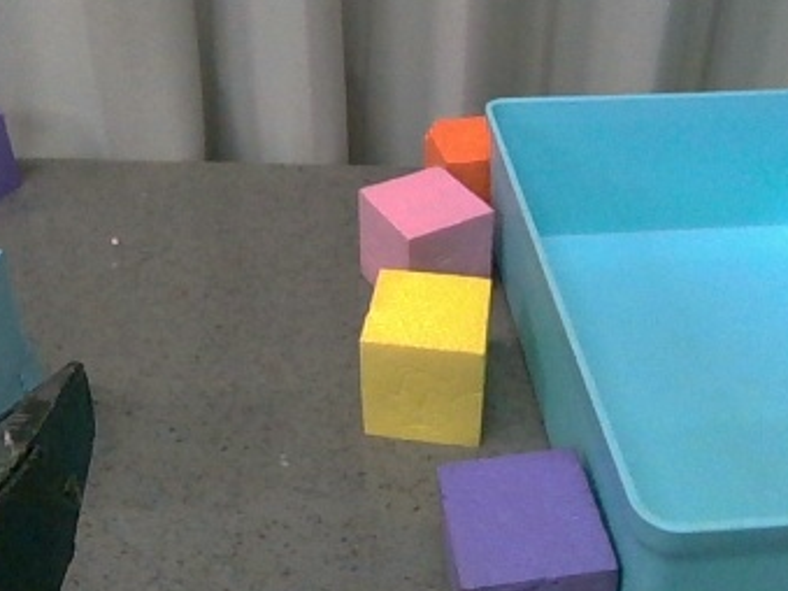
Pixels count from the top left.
1. The purple cube at 533,571: left or right of the hand?
Right
2. How far forward of the tool tip is the purple cube at 533,571, along the tool axis?
144 mm
3. Does pointing the jaws straight at the purple cube at 533,571 require an upward or a downward shift in the gripper camera image?
Down
